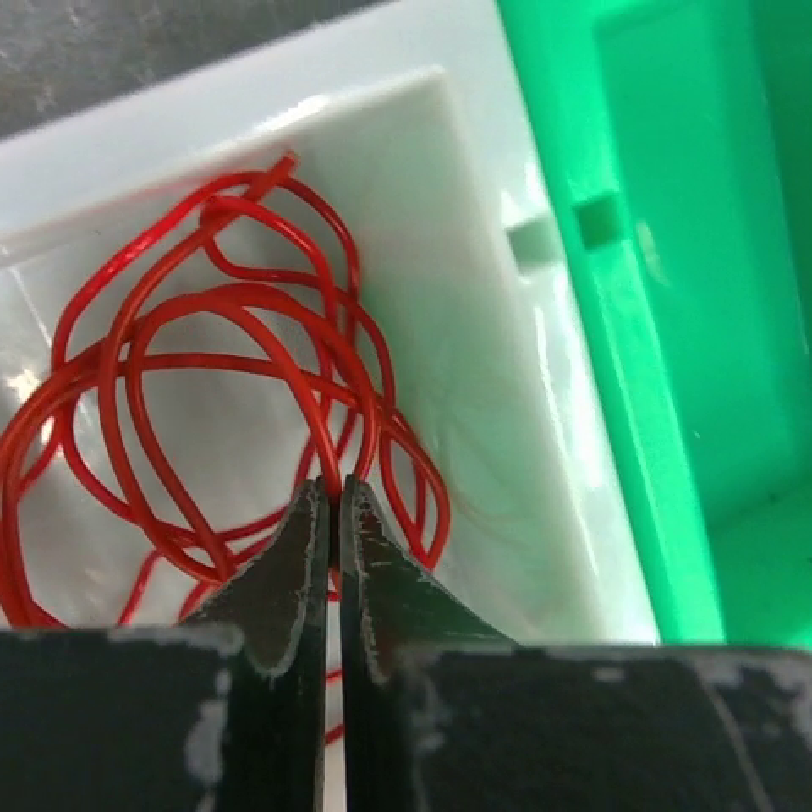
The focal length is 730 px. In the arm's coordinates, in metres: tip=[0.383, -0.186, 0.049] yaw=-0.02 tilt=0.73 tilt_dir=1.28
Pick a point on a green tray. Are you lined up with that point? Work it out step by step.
Green tray: at (795, 144)
Going straight down, the gripper lands at: (308, 466)
Offset right in the image ≈ 0.127 m
Offset up in the image ≈ 0.080 m
Image right, in the arm's axes = (cos(yaw), sin(yaw)) = (cos(-0.02), sin(-0.02)) = (1.000, -0.020)
Image up, in the arm's axes = (-sin(yaw), cos(yaw)) = (0.020, 1.000)
Move = offset right × image right + offset up × image up = 0.127 × (1.000, -0.020) + 0.080 × (0.020, 1.000) = (0.129, 0.077) m
Goal = tip + move = (0.383, -0.186) + (0.129, 0.077) = (0.512, -0.109) m
Length of the move = √(0.129² + 0.077²) = 0.150 m
Lined up (within 0.02 m)? 0.150 ≥ 0.02, so no
